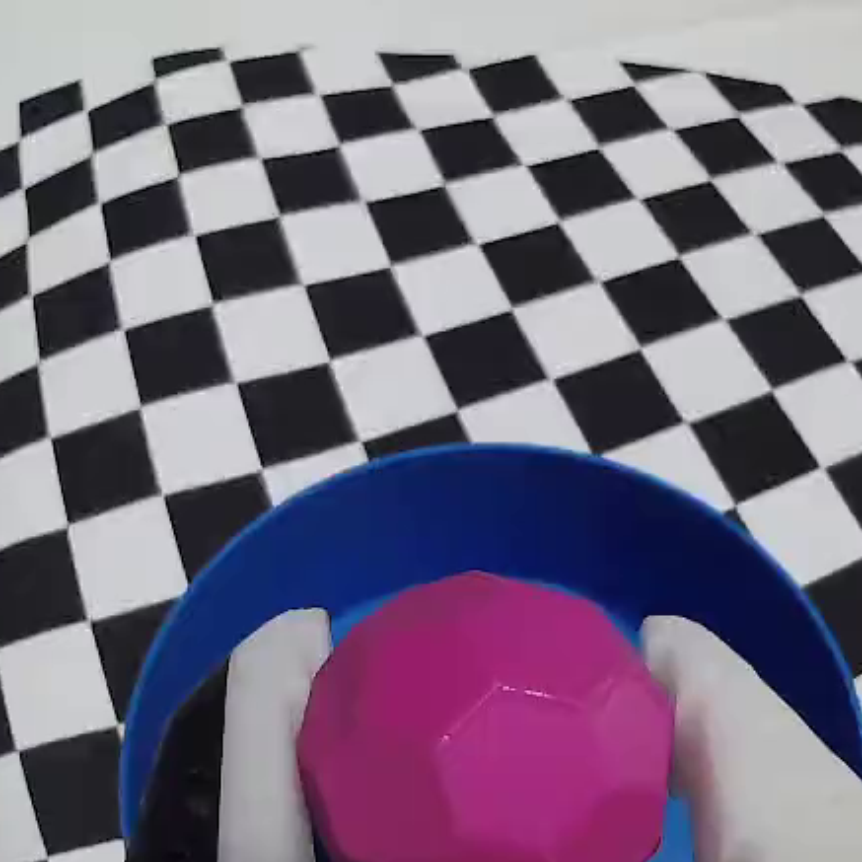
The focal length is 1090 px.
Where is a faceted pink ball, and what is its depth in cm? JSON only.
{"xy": [486, 744], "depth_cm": 8.4}
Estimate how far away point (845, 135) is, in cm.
26.1
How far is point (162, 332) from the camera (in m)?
0.213
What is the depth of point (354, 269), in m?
0.227
